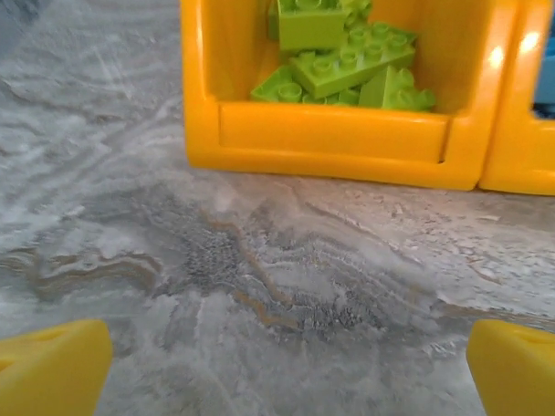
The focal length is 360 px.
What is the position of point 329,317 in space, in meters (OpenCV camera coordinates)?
(0.021, 0.043, 0.140)

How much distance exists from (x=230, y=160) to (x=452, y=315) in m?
0.109

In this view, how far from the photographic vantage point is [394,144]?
14.0 cm

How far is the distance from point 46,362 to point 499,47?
6.32 inches

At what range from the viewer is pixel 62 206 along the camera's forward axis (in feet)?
0.583

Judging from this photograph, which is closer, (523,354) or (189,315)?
(523,354)

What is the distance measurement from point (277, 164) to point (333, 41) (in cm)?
7.8

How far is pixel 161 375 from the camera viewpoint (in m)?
0.131

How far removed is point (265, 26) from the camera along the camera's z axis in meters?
0.228

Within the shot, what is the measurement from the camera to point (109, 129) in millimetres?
209

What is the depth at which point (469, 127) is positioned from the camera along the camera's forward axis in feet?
0.434

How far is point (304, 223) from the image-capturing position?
0.166 meters

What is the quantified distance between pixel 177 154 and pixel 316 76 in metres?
0.084

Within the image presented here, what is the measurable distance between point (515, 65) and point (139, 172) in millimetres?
172

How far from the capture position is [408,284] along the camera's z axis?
147mm

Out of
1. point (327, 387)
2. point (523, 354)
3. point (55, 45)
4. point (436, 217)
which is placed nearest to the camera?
point (523, 354)

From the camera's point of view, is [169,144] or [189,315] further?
[169,144]

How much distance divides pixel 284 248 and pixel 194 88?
0.077 m

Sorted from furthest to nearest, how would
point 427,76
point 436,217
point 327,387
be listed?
1. point 427,76
2. point 436,217
3. point 327,387

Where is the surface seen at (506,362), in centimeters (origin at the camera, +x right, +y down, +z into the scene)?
(5.0, 3.4, 7.7)

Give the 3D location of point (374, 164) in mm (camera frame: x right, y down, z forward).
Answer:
(39, -18, 144)

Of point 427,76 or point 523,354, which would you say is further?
point 427,76

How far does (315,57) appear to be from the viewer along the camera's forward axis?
0.627 ft
